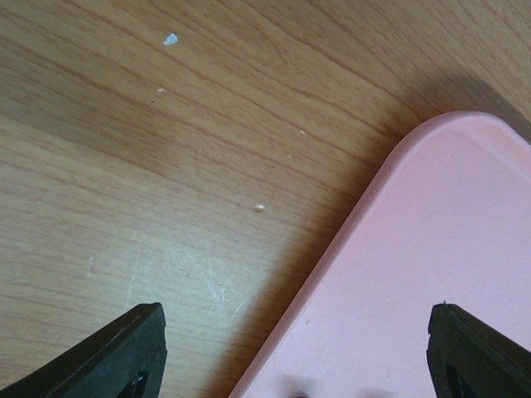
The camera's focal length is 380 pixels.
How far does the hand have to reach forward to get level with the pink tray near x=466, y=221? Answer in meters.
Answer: 0.081 m
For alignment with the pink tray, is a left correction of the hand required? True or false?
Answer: false
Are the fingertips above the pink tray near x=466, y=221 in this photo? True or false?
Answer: false
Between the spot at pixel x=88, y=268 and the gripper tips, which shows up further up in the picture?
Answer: the spot at pixel x=88, y=268
